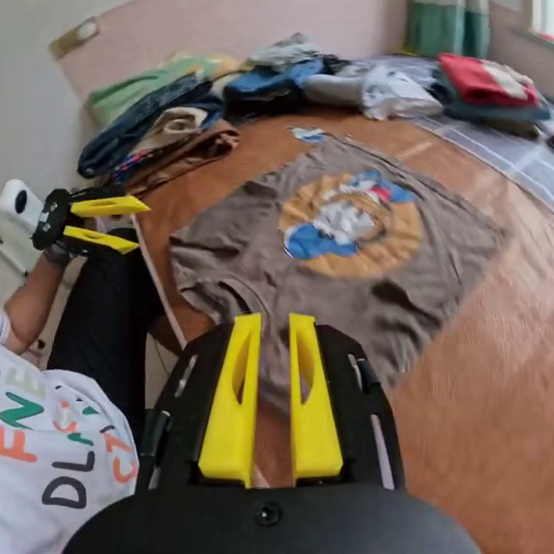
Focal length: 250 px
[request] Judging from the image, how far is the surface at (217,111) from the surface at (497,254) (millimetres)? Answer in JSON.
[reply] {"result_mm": 868}
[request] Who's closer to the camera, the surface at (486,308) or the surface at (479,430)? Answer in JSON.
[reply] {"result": "surface at (479,430)"}
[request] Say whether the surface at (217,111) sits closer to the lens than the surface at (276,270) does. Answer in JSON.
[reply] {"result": false}
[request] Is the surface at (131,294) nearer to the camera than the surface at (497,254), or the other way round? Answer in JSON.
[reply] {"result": "surface at (497,254)"}
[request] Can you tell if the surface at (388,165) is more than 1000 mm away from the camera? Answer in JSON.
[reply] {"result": false}
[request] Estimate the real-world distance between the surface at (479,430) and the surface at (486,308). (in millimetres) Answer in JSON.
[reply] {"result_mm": 202}
